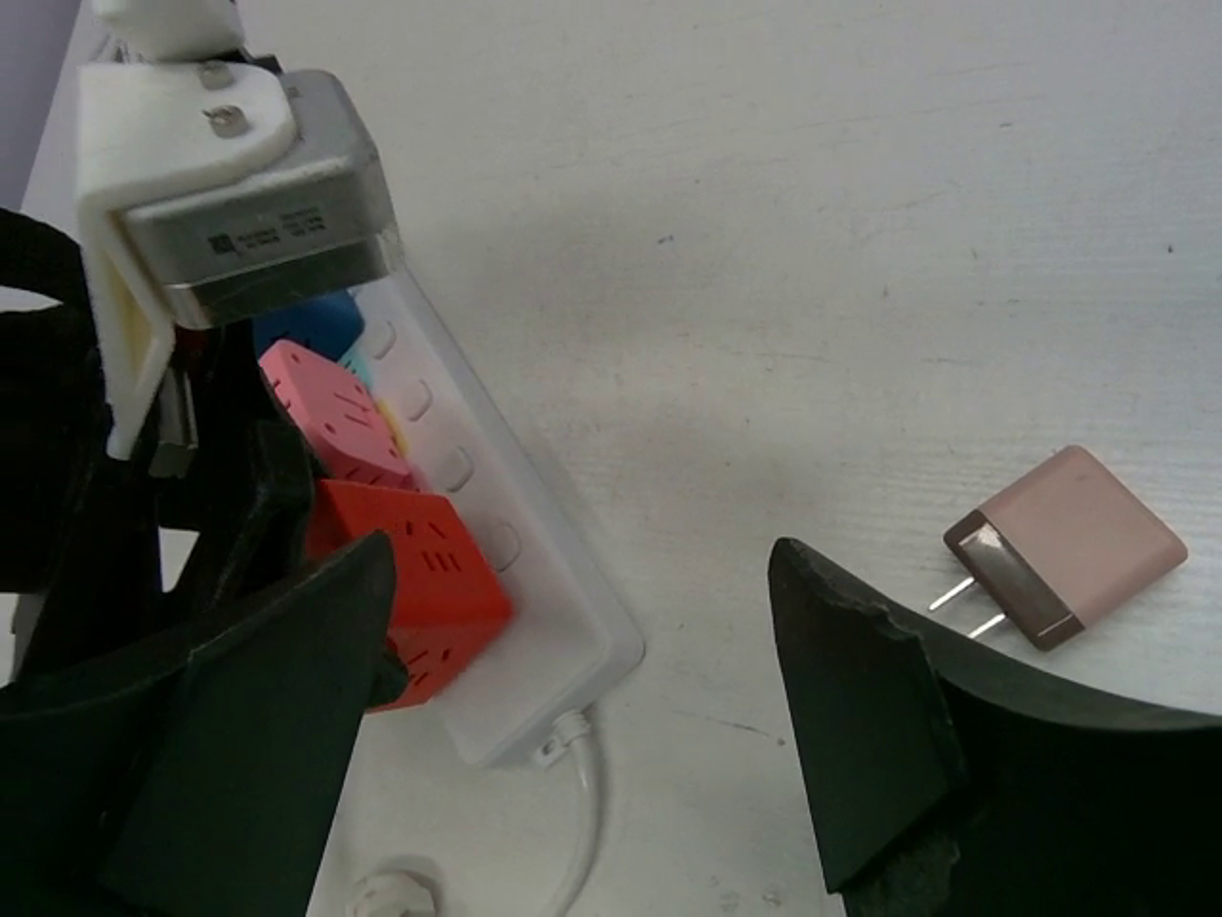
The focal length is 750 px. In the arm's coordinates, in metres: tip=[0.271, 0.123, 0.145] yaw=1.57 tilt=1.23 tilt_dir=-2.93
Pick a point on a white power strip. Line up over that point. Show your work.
White power strip: pixel (569, 644)
Spot straight below the gripper: (783, 610)
Error right in the image ≈ -0.068 m
Error up in the image ≈ -0.012 m
Image right, in the arm's axes = (cos(yaw), sin(yaw)) = (cos(1.57), sin(1.57)) = (0.001, 1.000)
Image up, in the arm's axes = (-sin(yaw), cos(yaw)) = (-1.000, 0.001)
Move = error right × image right + error up × image up = -0.068 × (0.001, 1.000) + (-0.012) × (-1.000, 0.001) = (0.012, -0.068) m
New position = tip + move = (0.271, 0.123) + (0.012, -0.068) = (0.283, 0.055) m
Length of the move = √(0.012² + (-0.068)²) = 0.069 m
Lined up to begin with (within 0.02 m)? 0.069 ≥ 0.02, so no
